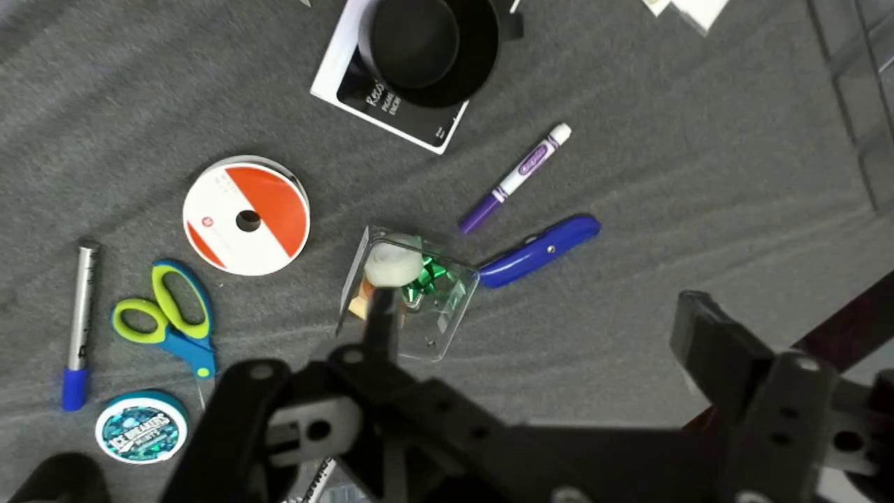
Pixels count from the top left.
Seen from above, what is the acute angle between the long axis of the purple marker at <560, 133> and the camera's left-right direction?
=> Roughly 45 degrees
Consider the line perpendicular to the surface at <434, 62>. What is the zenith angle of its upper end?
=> Roughly 15 degrees
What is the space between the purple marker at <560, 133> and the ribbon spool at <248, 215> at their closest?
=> Roughly 6 inches
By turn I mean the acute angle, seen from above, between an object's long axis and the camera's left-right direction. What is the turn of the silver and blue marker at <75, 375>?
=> Roughly 72 degrees
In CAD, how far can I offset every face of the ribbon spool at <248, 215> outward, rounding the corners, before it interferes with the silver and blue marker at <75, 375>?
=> Roughly 3 inches
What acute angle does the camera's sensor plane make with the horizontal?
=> Roughly 28 degrees
